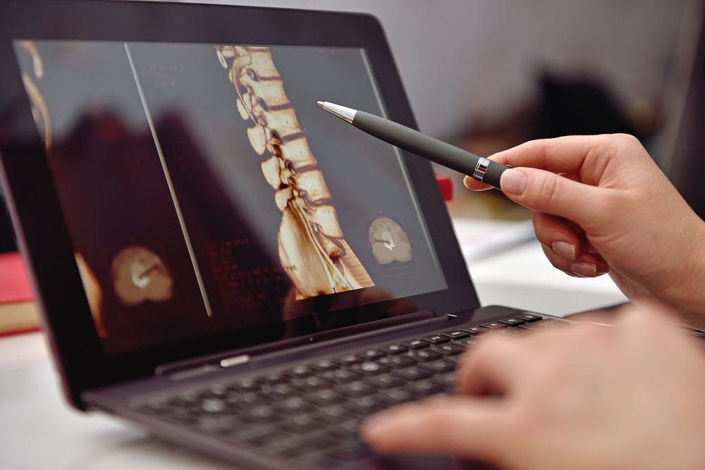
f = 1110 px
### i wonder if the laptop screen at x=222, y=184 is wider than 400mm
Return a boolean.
false

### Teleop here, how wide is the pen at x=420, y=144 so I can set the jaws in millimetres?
11

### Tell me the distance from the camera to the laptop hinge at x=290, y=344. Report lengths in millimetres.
534

